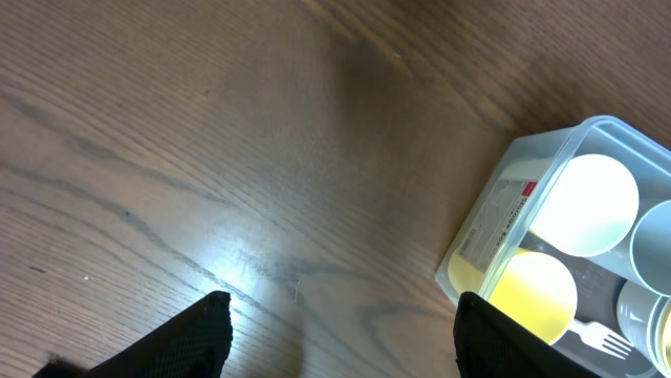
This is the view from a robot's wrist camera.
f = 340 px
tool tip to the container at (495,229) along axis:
154 millimeters.
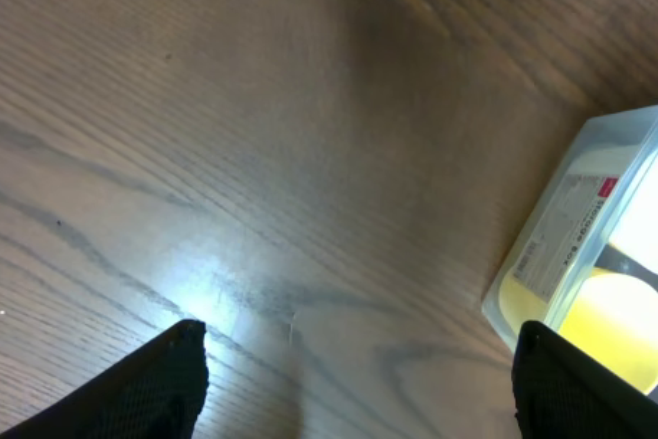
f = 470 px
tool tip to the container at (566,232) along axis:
156 millimeters.
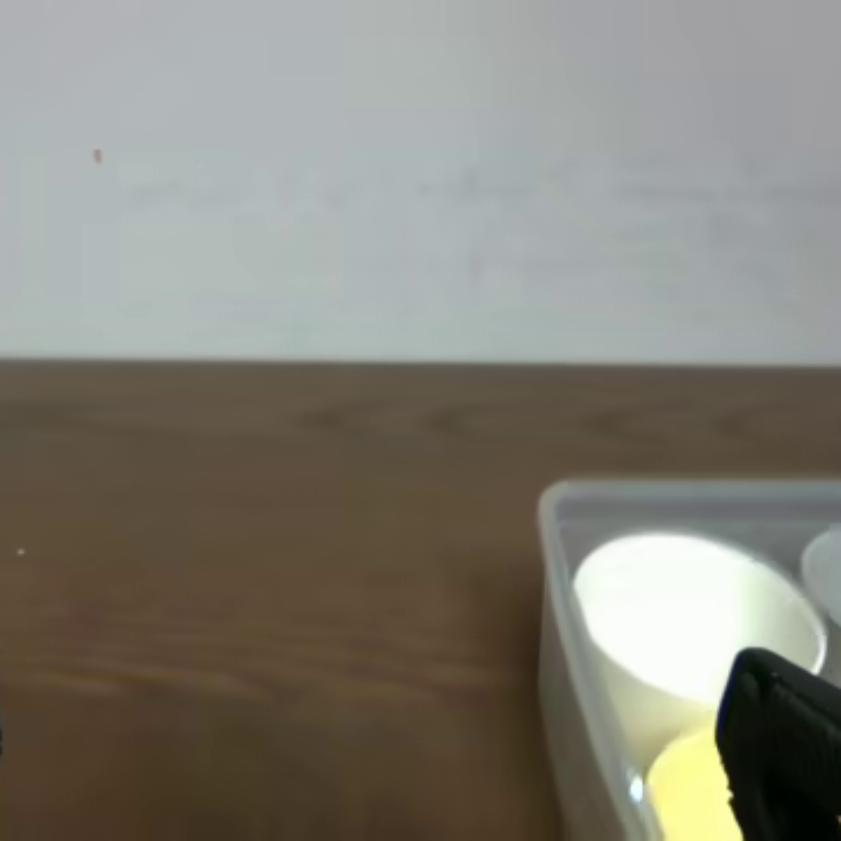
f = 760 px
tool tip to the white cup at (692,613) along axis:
121 millimeters.
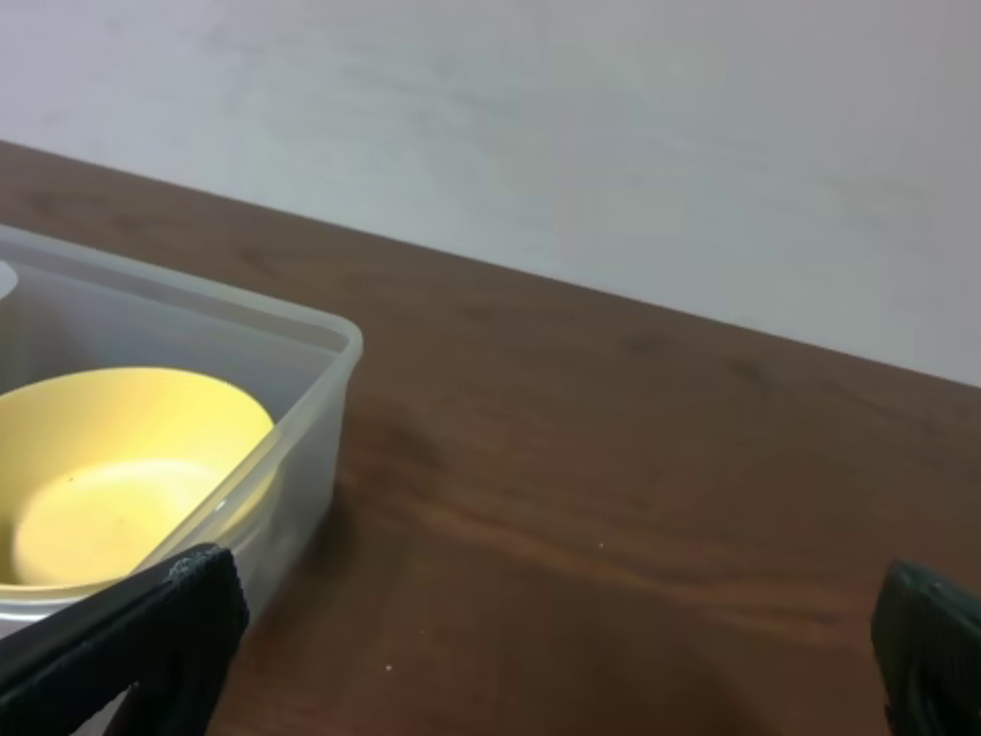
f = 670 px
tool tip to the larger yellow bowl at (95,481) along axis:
146 millimeters.
